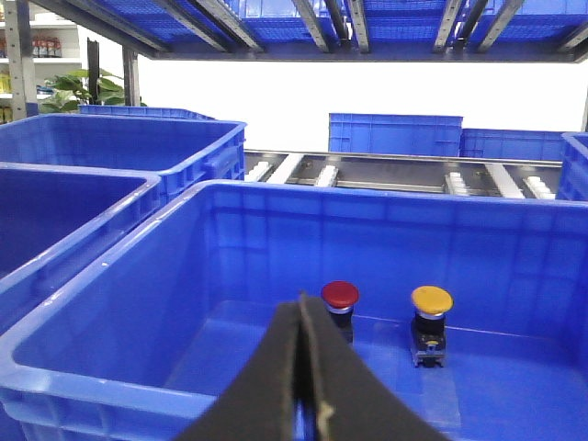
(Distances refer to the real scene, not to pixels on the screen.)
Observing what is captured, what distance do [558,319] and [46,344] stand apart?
0.48m

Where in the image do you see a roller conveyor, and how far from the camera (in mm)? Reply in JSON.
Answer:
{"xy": [395, 175], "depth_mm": 1202}

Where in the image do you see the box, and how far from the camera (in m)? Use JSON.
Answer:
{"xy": [92, 391], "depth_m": 0.227}

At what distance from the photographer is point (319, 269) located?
52.7cm

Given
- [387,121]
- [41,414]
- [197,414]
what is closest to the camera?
[197,414]

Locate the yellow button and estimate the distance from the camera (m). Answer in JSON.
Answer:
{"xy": [431, 300], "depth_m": 0.443}

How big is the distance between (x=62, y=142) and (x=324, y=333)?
966 millimetres

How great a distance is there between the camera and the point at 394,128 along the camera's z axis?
4.917 feet

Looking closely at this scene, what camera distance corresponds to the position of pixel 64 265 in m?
0.37

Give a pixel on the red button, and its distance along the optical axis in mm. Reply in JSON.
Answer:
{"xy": [340, 295], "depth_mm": 455}

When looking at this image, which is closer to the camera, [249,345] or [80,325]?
[80,325]

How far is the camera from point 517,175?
1.17 metres

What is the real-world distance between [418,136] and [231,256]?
1108 millimetres

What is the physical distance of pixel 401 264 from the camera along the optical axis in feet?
1.65

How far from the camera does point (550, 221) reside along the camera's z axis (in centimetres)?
45.2

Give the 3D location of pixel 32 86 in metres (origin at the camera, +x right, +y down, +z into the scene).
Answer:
(-0.775, -0.369, 1.368)

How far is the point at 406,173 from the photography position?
1.20 metres

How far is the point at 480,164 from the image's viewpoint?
1.17 meters

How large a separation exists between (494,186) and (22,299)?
3.181 ft

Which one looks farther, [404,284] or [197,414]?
[404,284]

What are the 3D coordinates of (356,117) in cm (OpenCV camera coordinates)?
(21.9, -31.0, 151.1)
